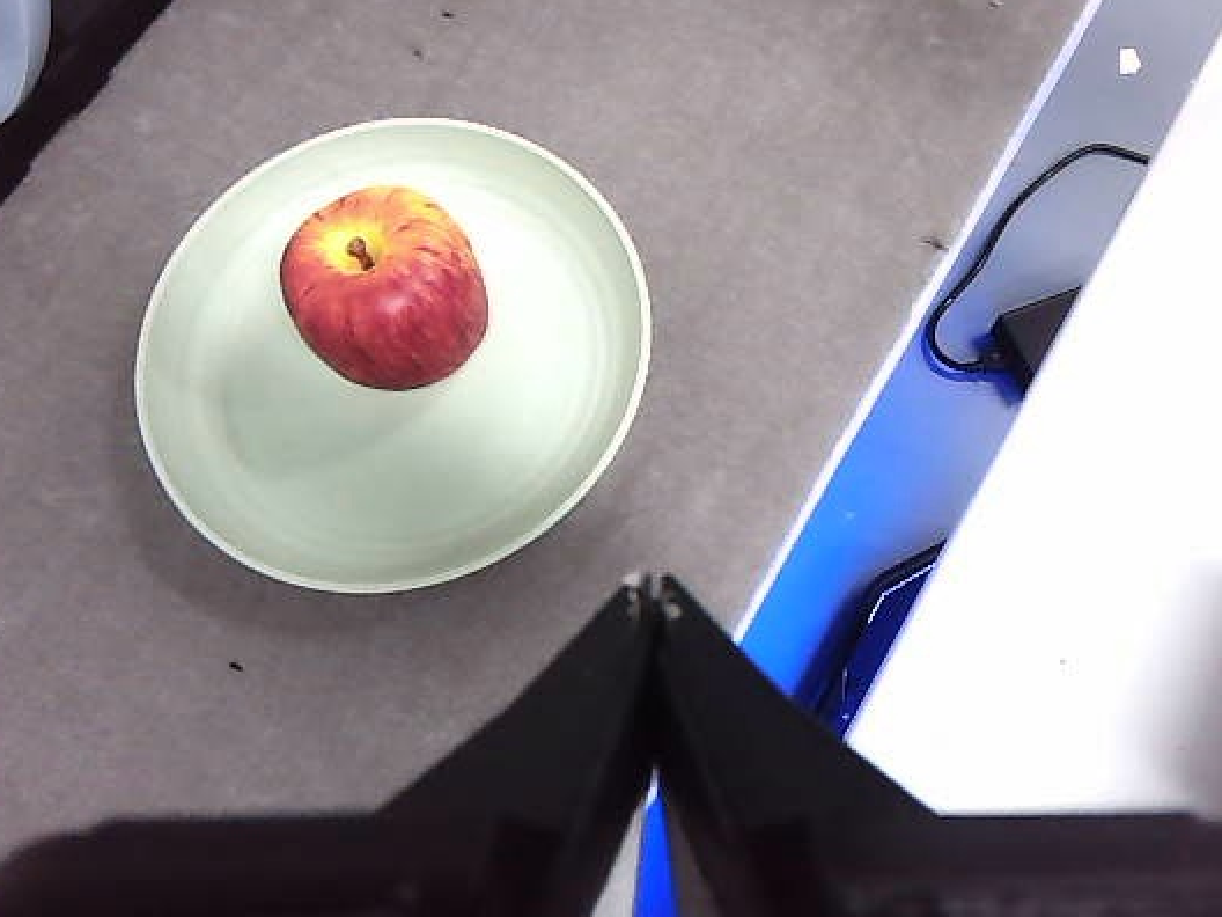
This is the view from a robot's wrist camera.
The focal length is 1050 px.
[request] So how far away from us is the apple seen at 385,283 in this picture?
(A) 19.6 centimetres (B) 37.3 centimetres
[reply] (B)
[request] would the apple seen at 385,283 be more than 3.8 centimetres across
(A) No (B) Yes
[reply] (B)
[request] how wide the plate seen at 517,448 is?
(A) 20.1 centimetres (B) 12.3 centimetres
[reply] (A)
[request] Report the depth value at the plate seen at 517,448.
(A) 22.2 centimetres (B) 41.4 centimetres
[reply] (B)
